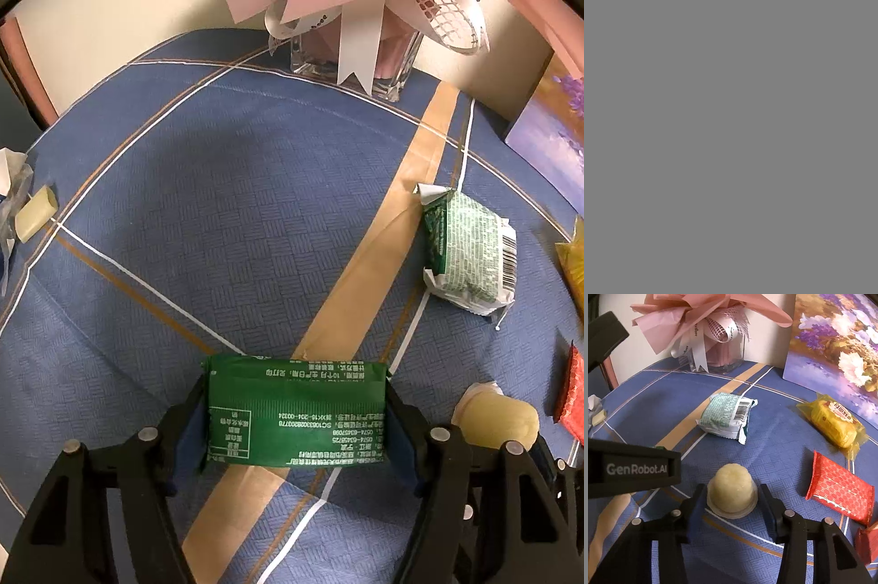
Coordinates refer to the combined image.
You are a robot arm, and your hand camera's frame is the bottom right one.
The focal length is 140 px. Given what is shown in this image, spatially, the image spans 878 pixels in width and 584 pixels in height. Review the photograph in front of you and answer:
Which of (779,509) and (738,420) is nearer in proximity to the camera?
(779,509)

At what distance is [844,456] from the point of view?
144mm

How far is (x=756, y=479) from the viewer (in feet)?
0.423

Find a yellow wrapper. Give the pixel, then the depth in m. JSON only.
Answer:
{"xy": [835, 421], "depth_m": 0.140}

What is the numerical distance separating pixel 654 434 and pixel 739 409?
0.394 ft

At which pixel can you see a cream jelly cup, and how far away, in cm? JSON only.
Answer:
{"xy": [732, 490], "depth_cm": 9.1}

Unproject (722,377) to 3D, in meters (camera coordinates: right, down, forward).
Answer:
(-0.022, -0.133, 0.277)

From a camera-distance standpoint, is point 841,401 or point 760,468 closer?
point 760,468

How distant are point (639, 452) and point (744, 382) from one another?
0.836 ft

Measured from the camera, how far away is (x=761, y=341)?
31.0 cm

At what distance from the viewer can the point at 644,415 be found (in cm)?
19.9

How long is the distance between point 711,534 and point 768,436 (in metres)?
0.126

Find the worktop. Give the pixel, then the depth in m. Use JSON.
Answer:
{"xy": [773, 454], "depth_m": 0.148}

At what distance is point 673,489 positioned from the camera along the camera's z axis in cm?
12.0

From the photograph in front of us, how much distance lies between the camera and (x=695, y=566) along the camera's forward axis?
73mm

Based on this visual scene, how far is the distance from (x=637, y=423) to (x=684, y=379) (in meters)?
0.154

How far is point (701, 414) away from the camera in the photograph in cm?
19.4

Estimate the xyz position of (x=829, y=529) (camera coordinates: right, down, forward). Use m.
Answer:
(0.055, 0.049, 0.050)

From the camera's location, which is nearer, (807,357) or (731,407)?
(731,407)

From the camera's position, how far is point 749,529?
97mm
